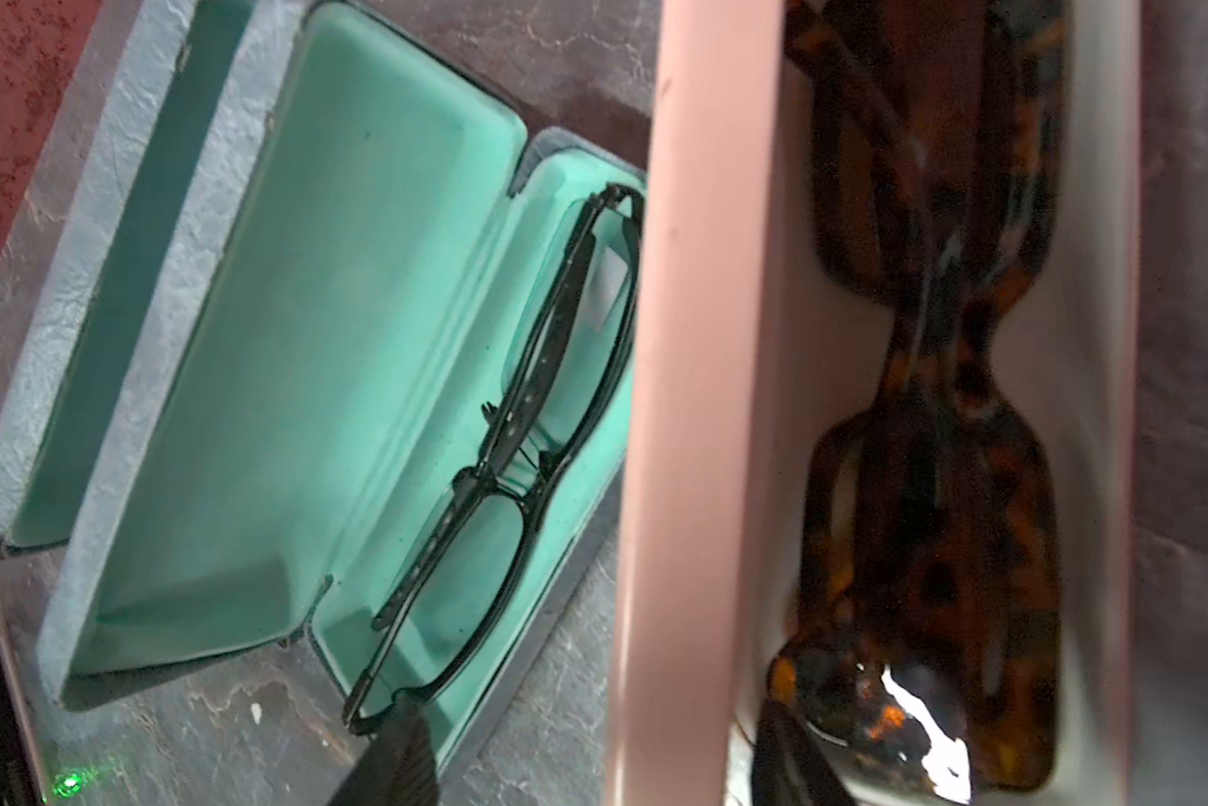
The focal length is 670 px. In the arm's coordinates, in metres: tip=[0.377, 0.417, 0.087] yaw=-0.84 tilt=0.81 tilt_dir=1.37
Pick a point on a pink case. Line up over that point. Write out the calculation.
Pink case: at (708, 453)
Going straight down, the gripper lands at: (751, 649)
Gap right in the picture ≈ 0.022 m, ignoring height (the point only appears left of the landing spot because of the viewpoint)
Gap up in the picture ≈ 0.038 m
Picture right, in the arm's axes = (cos(yaw), sin(yaw)) = (cos(-0.84), sin(-0.84)) = (0.667, -0.745)
Picture up, in the arm's axes = (-sin(yaw), cos(yaw)) = (0.745, 0.667)
Move = gap right × picture right + gap up × picture up = 0.022 × (0.667, -0.745) + 0.038 × (0.745, 0.667) = (0.043, 0.009) m
New position = tip + move = (0.377, 0.417) + (0.043, 0.009) = (0.420, 0.426) m
Distance to move = √(0.043² + 0.009²) = 0.044 m
Lined up already (within 0.02 m)? 0.044 ≥ 0.02, so no
